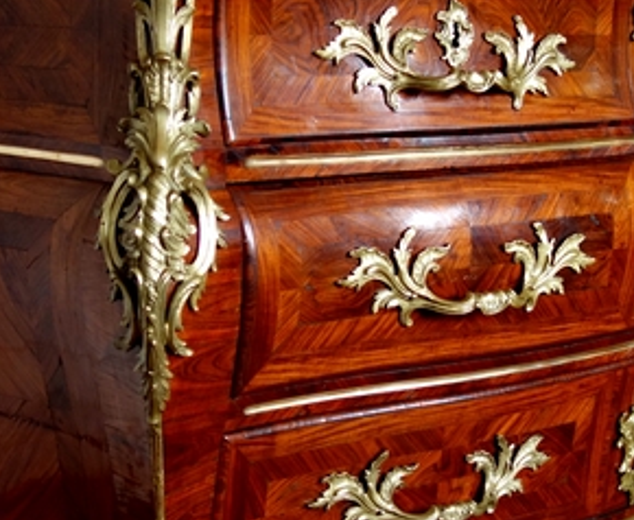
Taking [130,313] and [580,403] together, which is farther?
[580,403]

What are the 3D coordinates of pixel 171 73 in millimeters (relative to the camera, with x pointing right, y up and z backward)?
(-109, 140, -1016)

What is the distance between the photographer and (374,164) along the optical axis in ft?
3.83

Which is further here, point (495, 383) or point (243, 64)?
point (495, 383)

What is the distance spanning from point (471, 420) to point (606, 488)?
0.85 ft

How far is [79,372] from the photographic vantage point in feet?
3.64

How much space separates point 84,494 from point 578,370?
0.53 m

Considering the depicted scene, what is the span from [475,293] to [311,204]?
0.20 m

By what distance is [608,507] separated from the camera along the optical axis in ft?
4.83

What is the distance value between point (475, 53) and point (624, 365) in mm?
398

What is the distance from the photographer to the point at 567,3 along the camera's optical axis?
4.27 feet

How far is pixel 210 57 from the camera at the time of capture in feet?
3.47

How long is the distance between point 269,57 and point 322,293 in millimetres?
202

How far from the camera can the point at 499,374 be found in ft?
4.24

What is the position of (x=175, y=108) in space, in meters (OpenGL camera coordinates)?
(-0.11, 0.11, -1.02)

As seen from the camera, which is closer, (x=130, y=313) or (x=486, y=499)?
(x=130, y=313)

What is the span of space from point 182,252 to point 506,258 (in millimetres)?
365

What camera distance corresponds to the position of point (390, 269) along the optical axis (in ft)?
3.86

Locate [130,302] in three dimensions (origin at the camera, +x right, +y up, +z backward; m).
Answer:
(-0.14, -0.03, -1.03)

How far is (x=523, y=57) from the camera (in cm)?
126

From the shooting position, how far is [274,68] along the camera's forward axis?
1102 mm
